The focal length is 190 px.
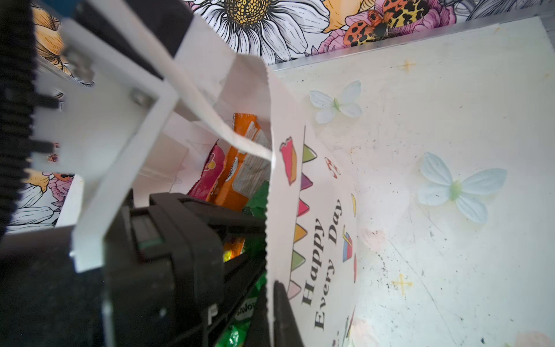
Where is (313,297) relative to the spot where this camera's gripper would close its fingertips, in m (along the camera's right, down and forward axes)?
(0.027, 0.016, 0.026)

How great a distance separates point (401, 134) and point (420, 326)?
27.5 cm

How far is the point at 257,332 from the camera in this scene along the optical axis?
0.206 ft

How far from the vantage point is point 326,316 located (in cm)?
13.4

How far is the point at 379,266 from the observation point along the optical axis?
295mm

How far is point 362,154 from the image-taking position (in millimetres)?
353

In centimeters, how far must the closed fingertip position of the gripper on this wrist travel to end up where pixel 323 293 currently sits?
5.5

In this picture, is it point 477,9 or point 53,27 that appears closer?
point 477,9

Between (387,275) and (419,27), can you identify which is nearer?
(387,275)

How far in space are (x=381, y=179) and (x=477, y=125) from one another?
16.6cm

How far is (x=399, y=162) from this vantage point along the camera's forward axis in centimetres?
33.1

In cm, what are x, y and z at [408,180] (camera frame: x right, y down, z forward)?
(22.4, -0.5, 31.8)

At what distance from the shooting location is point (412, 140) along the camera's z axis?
0.335 m

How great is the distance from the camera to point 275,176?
92mm

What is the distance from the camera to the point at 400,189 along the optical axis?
31.7cm

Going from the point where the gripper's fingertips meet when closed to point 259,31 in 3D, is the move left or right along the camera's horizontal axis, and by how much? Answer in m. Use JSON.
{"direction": "left", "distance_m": 0.027}

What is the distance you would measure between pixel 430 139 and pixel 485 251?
16.9 cm

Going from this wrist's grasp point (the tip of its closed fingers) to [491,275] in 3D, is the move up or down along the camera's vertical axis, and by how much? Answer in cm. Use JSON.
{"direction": "down", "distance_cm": 6.2}

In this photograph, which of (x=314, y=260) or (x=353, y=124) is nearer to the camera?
(x=314, y=260)

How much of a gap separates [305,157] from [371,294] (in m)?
0.266

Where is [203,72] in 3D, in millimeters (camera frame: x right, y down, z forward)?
(-27, -41, 77)

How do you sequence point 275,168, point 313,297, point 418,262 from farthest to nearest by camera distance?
point 418,262 → point 313,297 → point 275,168

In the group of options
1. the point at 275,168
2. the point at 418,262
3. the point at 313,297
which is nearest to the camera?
the point at 275,168

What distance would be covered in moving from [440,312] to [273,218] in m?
0.320

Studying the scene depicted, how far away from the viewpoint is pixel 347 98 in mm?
396

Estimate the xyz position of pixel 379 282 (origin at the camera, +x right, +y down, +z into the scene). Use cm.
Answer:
(16.0, 13.8, 28.9)

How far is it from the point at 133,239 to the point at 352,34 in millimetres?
536
